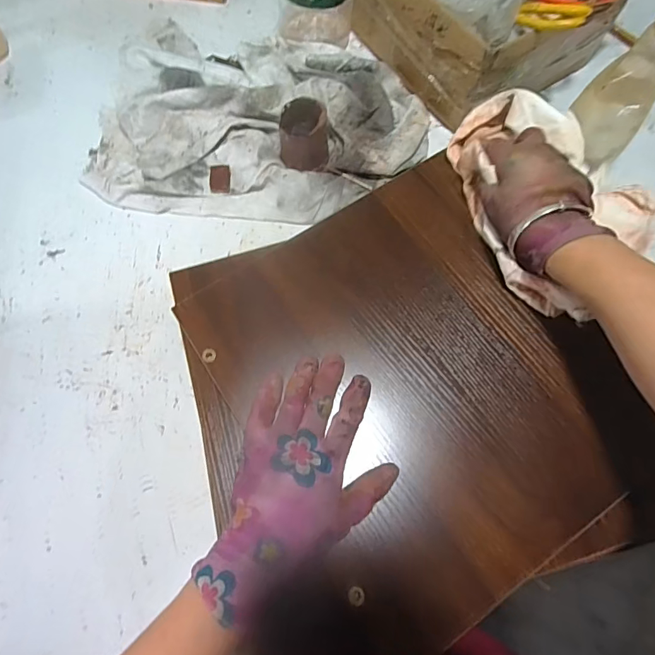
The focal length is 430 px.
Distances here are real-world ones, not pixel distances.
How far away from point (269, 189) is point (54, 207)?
278mm

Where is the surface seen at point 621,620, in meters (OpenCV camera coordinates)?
(0.892, 0.892, 1.357)

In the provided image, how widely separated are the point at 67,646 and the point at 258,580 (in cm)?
25.5

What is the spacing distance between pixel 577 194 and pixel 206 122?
1.489 feet

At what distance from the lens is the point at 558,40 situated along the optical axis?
21.21 inches

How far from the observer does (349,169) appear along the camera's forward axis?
0.548 metres

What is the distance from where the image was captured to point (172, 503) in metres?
0.432

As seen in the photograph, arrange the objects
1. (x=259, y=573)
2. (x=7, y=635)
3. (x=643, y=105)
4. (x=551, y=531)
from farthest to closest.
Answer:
1. (x=643, y=105)
2. (x=7, y=635)
3. (x=551, y=531)
4. (x=259, y=573)

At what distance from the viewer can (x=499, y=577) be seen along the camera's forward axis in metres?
0.329

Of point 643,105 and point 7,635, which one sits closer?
point 7,635

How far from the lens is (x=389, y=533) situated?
0.337 m

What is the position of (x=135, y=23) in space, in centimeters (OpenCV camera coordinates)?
(-29.7, -47.0, 65.7)

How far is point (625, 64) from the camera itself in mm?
427

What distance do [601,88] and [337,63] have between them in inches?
12.76

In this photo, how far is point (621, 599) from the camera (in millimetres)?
1361

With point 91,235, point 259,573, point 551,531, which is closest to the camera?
point 259,573

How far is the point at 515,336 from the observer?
397 millimetres

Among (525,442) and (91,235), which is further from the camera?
(91,235)

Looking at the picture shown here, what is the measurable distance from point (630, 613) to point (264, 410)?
1.584 metres

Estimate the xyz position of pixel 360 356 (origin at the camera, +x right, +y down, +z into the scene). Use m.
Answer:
(0.029, 0.026, 0.388)

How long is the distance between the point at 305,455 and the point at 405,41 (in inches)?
21.76

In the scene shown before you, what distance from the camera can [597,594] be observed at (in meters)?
1.430

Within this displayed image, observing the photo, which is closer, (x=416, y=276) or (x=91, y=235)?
(x=416, y=276)
